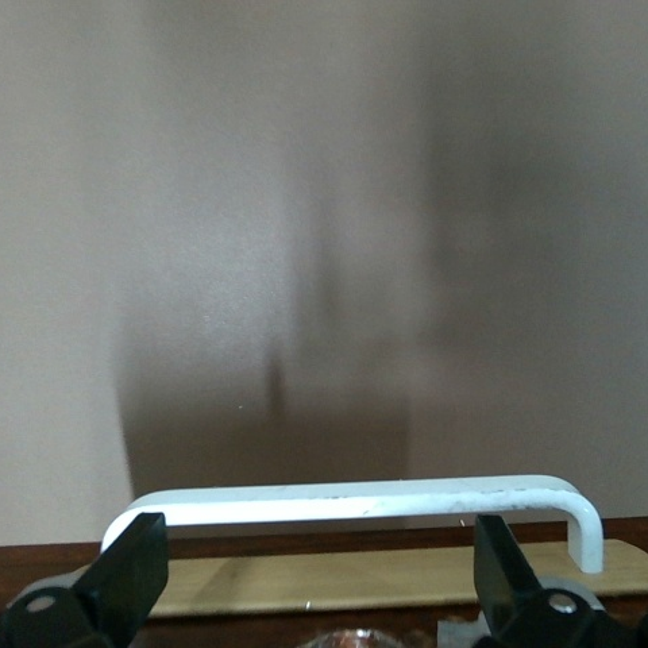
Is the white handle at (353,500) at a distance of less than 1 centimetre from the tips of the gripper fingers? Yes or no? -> no
